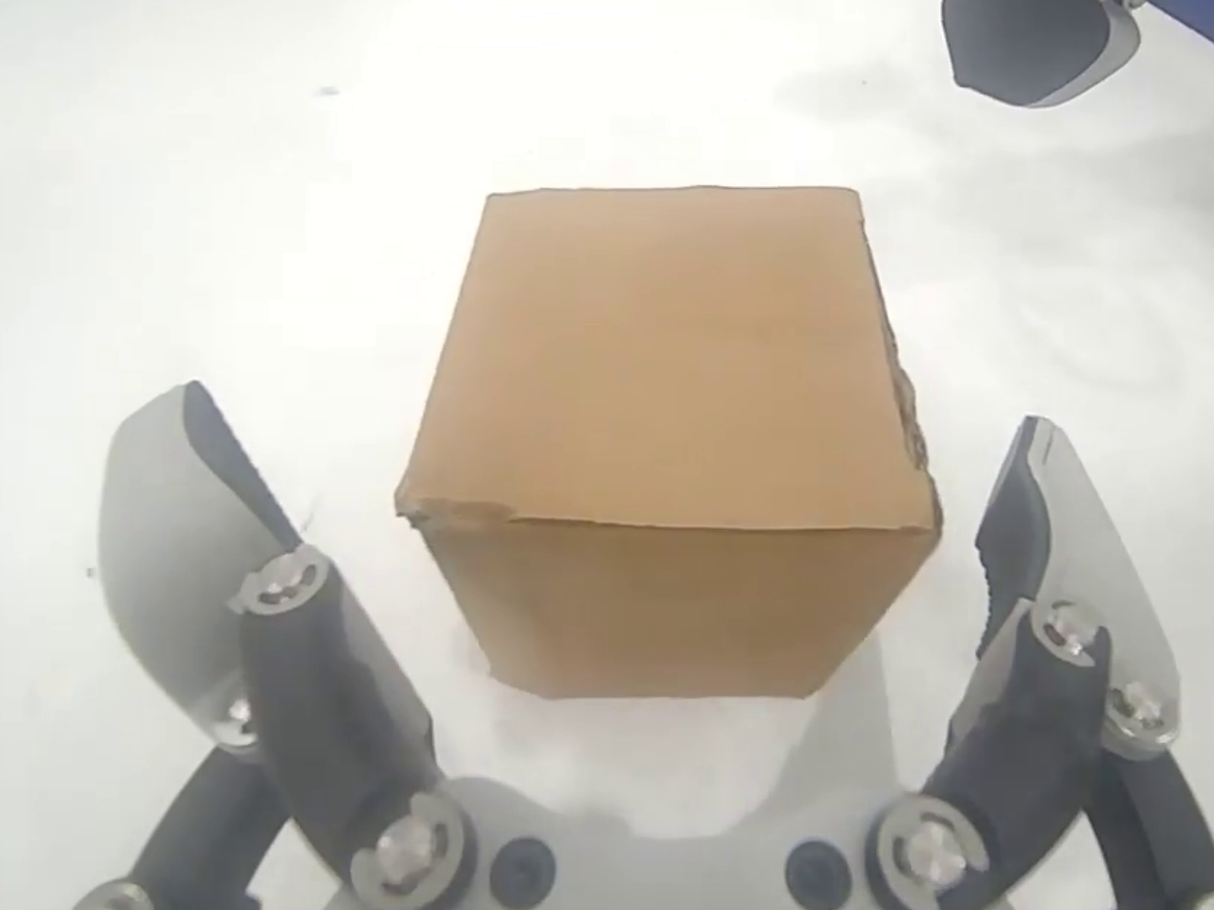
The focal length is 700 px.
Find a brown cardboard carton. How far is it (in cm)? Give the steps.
Location: (665, 481)
Endpoints: (415, 444), (920, 440)
Apparent size = √((920 - 415)² + (444 - 440)²) = 505 px
True size ≈ 7.9 cm
Depth = focal length × true size / apparent size = 700 × 7.9 / 505 = 11.0 cm
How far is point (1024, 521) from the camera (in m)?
0.104
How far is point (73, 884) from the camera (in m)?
0.134
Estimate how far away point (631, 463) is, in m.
0.105
